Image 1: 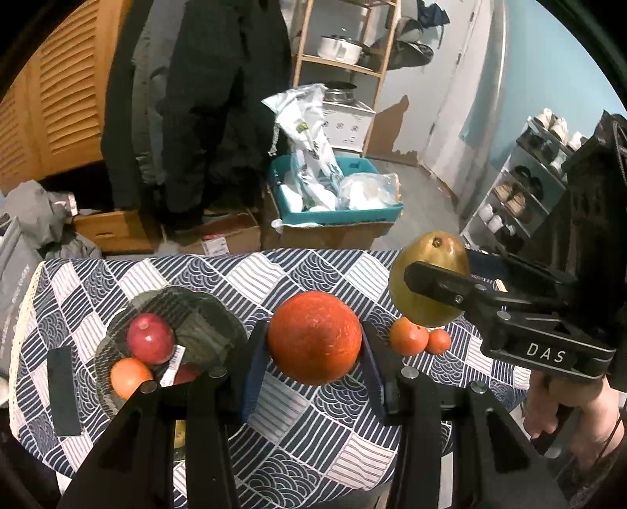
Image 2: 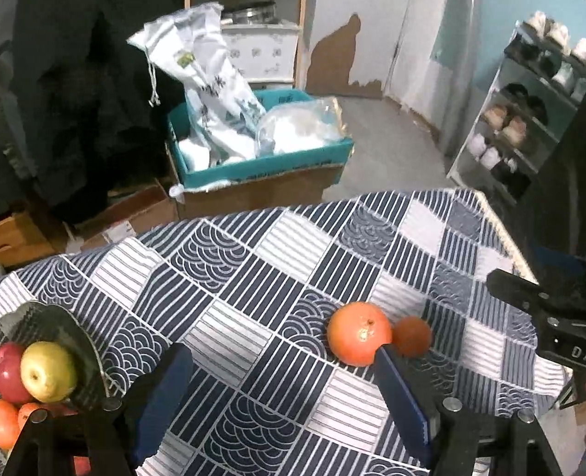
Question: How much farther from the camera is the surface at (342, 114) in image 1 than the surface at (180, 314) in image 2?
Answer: 40.6 cm

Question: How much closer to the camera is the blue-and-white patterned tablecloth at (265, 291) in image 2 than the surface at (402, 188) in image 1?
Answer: 119.7 cm

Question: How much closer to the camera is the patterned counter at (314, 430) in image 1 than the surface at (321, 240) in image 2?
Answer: 11.3 cm

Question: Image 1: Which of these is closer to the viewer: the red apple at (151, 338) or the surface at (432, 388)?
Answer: the surface at (432, 388)

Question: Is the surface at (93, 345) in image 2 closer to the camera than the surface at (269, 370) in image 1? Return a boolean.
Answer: true

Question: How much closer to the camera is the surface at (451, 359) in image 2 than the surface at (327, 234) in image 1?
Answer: 34.3 cm

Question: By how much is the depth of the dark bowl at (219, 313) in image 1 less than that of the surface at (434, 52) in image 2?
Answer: 96.2 cm

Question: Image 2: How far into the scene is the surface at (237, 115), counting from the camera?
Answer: roughly 49.5 cm

